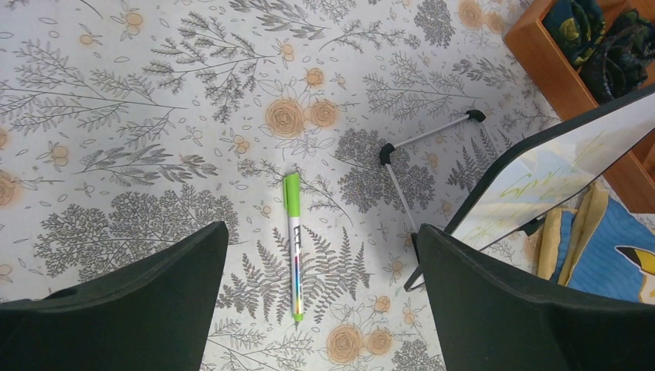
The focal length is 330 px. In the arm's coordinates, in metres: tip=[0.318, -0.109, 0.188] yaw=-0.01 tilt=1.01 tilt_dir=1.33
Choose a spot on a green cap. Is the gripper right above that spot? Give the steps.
Green cap: pixel (292, 179)
Where the gripper would land: (261, 225)
Error right in the image ≈ 0.027 m
Error up in the image ≈ 0.044 m
Image right, in the arm's axes = (cos(yaw), sin(yaw)) = (cos(-0.01), sin(-0.01)) = (1.000, -0.010)
Image up, in the arm's axes = (-sin(yaw), cos(yaw)) = (0.010, 1.000)
Move = error right · image right + error up · image up = 0.027 · (1.000, -0.010) + 0.044 · (0.010, 1.000) = (0.027, 0.044) m
New position = tip + move = (0.318, -0.109) + (0.027, 0.044) = (0.345, -0.065) m
Distance to move = √(0.027² + 0.044²) = 0.052 m
Lined up (within 0.02 m)? 0.052 ≥ 0.02, so no
